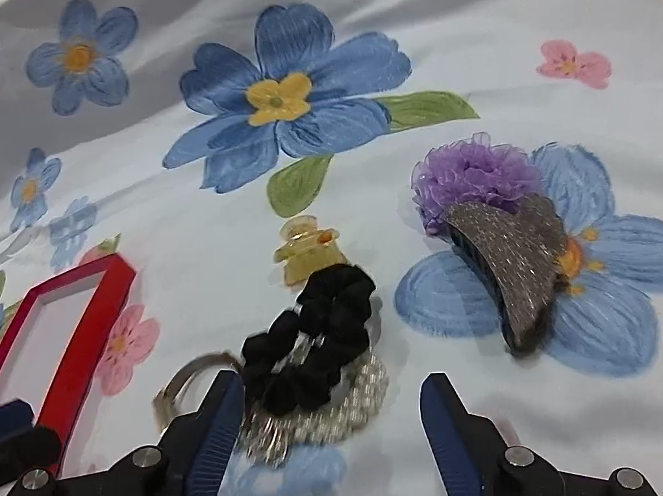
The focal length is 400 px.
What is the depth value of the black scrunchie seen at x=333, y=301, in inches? Approx. 8.0in
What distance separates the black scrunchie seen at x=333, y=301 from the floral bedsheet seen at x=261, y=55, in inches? Approx. 14.1in
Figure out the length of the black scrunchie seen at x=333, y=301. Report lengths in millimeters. Approx. 87mm
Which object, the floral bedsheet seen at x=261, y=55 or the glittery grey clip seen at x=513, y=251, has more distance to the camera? The floral bedsheet
